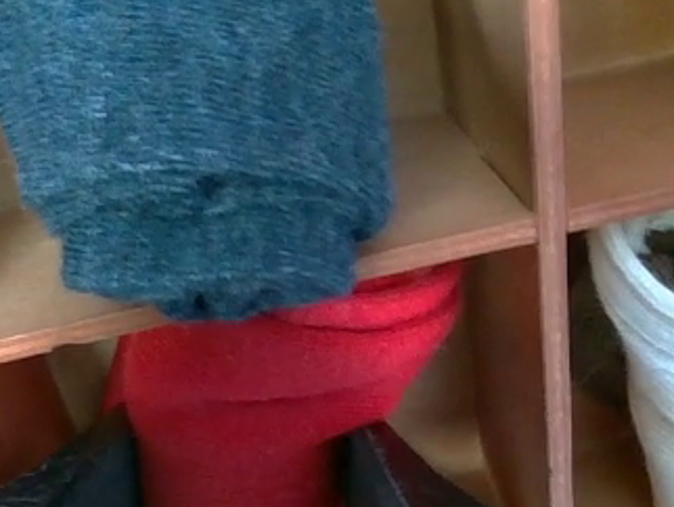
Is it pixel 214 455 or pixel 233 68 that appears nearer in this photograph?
pixel 233 68

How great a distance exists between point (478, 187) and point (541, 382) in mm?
29

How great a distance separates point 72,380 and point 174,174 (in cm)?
9.4

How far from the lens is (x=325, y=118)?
0.081 meters

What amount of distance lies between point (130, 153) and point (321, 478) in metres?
0.072

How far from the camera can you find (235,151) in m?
0.073

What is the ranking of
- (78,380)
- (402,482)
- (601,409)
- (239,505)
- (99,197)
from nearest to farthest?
1. (99,197)
2. (402,482)
3. (239,505)
4. (78,380)
5. (601,409)

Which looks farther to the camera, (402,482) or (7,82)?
(402,482)

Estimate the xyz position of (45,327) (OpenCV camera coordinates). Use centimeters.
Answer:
(-3.6, 0.9, 9.9)

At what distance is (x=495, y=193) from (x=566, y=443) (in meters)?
0.038

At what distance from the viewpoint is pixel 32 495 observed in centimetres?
9.4

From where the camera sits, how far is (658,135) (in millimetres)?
118

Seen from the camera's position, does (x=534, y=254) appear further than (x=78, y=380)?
No

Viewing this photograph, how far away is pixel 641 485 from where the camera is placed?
6.52 inches

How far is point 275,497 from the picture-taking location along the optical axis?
0.122 m

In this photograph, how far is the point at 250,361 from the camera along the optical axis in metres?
0.112

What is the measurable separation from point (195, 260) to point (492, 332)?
0.075 metres

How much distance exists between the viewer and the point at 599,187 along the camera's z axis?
107 mm

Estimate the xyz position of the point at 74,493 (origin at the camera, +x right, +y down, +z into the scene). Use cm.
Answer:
(-3.2, 3.0, 9.7)

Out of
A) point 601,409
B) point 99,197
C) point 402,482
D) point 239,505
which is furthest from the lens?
point 601,409

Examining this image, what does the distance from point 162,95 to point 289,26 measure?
15 mm

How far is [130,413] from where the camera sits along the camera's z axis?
0.409 ft

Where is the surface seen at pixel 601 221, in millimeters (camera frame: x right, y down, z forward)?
(32, -4, 105)
